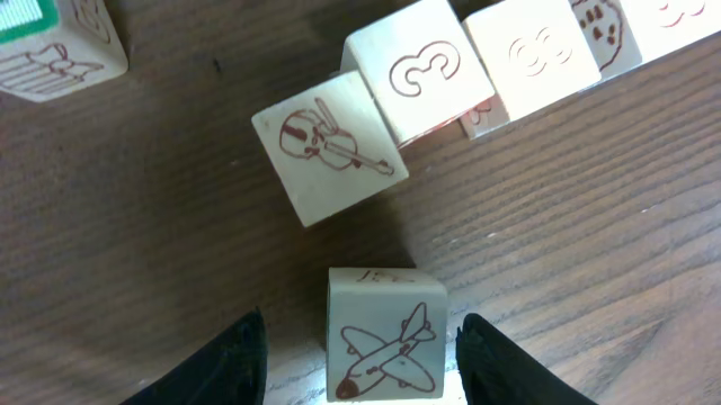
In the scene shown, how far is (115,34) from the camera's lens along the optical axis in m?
0.111

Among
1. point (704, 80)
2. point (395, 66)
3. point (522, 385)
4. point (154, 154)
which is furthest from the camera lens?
point (704, 80)

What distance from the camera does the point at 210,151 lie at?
0.379ft

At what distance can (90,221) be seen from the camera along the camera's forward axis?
111 millimetres

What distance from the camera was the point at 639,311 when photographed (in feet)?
0.431

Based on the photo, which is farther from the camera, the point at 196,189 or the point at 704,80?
the point at 704,80

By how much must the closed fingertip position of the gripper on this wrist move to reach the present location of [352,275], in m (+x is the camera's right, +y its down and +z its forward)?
(-0.002, -0.013, 0.011)

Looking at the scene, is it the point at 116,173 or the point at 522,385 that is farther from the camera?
the point at 116,173

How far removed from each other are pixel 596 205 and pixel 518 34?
0.071m

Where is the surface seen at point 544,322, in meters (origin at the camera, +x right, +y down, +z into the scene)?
(0.064, 0.042, 0.127)

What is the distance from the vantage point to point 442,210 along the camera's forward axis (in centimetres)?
12.4

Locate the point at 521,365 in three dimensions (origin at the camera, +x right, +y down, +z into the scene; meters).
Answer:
(0.029, 0.029, 0.066)

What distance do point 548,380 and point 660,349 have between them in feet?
0.355

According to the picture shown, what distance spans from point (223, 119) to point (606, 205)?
0.136m

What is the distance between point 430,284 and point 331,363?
0.032 meters

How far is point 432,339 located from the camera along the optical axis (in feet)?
0.303

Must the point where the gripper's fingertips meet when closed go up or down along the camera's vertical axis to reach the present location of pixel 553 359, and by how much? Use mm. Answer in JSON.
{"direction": "down", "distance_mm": 21}

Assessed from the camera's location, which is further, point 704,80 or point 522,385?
point 704,80

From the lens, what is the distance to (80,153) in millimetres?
111

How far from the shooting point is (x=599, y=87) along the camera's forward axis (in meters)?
0.131

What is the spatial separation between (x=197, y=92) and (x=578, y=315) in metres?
0.150

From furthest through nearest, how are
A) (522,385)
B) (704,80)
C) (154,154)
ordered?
(704,80) > (154,154) > (522,385)

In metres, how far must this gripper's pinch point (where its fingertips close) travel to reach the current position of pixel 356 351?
0.006

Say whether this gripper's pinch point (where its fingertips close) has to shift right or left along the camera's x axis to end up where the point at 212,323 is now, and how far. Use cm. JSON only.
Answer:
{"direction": "left", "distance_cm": 4.7}

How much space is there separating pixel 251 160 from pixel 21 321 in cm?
8.4

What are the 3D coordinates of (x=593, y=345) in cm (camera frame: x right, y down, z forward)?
(8.2, 5.1, 12.9)

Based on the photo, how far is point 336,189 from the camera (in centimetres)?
9.0
